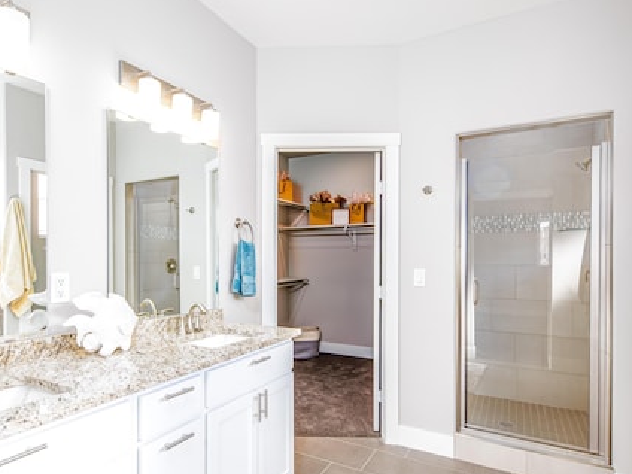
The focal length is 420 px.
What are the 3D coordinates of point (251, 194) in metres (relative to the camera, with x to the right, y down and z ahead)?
(-0.44, -0.28, 2.85)

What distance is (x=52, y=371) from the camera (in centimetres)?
137

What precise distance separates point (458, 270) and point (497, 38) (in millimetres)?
1430

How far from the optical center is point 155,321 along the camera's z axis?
2.05 meters

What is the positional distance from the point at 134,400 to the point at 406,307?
1.93 metres

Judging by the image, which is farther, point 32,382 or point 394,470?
point 394,470

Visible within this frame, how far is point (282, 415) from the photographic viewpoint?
208cm

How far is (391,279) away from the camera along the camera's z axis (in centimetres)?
283

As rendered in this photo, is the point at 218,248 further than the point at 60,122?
Yes

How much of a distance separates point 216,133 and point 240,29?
2.52ft

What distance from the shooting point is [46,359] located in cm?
154

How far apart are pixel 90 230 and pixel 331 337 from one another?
12.2 feet

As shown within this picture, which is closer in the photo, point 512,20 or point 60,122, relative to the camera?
point 60,122

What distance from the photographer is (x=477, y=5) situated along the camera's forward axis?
8.31ft

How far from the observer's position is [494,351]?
8.51 ft

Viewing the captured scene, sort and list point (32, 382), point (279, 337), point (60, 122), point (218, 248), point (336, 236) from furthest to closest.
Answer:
point (336, 236), point (218, 248), point (279, 337), point (60, 122), point (32, 382)

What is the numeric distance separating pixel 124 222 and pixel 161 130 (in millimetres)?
538

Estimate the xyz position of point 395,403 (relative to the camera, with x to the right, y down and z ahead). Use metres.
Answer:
(0.54, 1.14, 2.78)

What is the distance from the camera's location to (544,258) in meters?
2.49

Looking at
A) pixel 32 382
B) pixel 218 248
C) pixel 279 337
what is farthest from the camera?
pixel 218 248

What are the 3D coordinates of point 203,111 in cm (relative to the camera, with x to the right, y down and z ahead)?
(-65, -71, 244)

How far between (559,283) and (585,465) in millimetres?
1010

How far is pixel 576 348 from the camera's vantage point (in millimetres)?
2380
